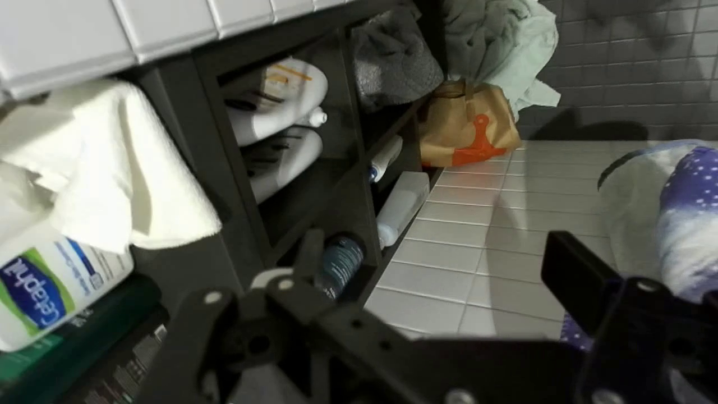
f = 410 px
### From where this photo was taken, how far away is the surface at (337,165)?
~63.5 cm.

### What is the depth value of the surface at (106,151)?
~29.4 cm.

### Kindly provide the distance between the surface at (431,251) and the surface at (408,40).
~38.9 cm.

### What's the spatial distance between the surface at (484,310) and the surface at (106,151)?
~54.9 cm.

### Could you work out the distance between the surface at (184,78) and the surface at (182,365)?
~29.1 cm.

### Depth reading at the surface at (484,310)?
~63.9 cm.

